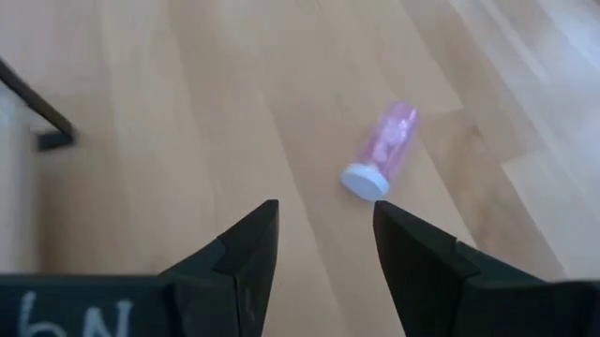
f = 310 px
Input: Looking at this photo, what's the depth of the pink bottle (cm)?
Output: Looks like 17 cm.
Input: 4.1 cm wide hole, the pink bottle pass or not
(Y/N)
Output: Y
